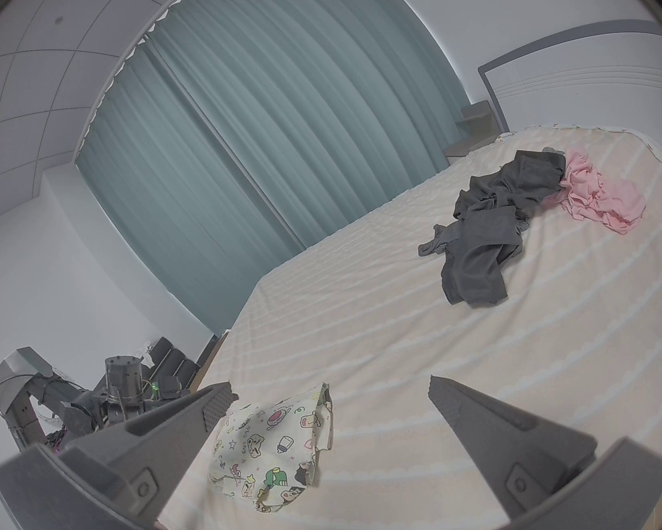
[INFO] the spot at pixel (207, 100) camera depth: 4.0 feet.
[INFO] the spot at pixel (247, 160) depth: 4.7 feet.
[INFO] the spot at pixel (262, 291) camera depth: 4.2 feet.
[INFO] Euclidean distance the spot at pixel (497, 300) to the spot at pixel (262, 291): 3.9 feet.
[INFO] sensor-to-spot at pixel (497, 300) distance: 1.0 feet.
[INFO] farther of the spot at pixel (276, 273) and the spot at pixel (411, 312): The spot at pixel (276, 273).
[INFO] the spot at pixel (300, 162) distance from lens: 4.7 feet.
